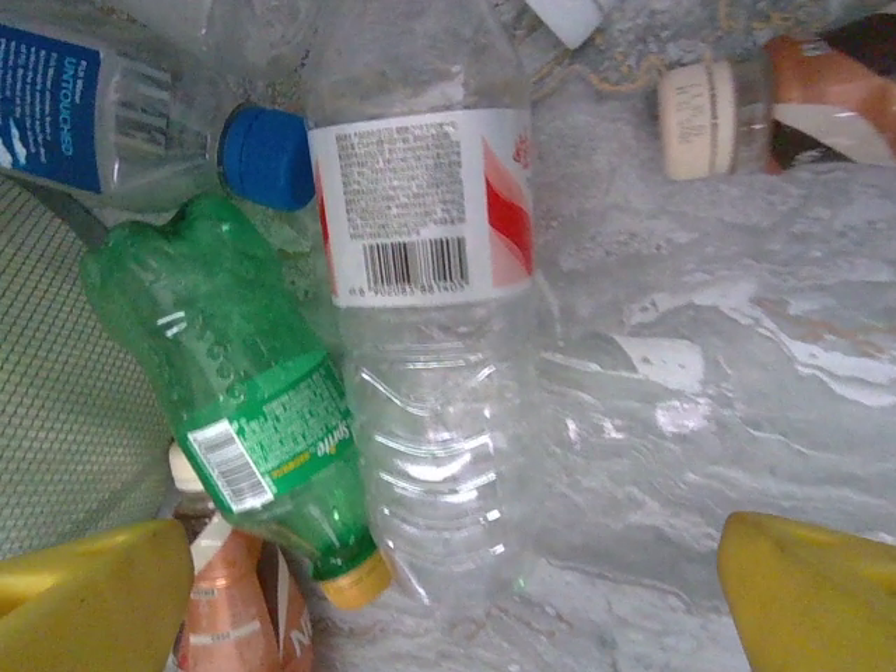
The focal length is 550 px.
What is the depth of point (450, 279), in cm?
14.6
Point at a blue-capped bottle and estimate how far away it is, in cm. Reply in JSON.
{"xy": [140, 112], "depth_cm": 15.9}
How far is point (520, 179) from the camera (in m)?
0.149
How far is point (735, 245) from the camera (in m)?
0.188
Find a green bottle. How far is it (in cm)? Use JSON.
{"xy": [238, 406], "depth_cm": 17.2}
